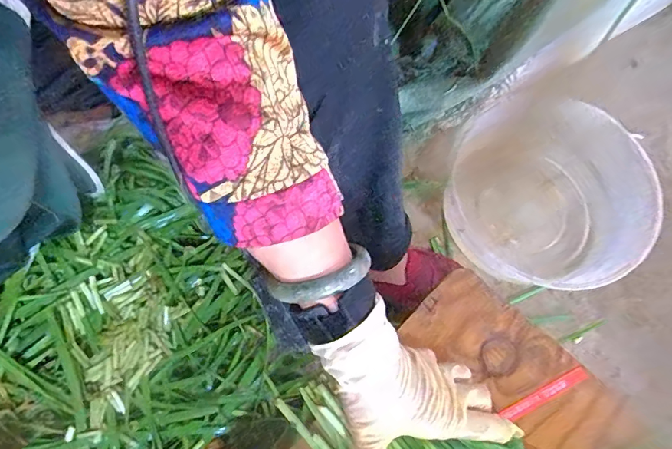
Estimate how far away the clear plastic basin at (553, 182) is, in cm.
64.3
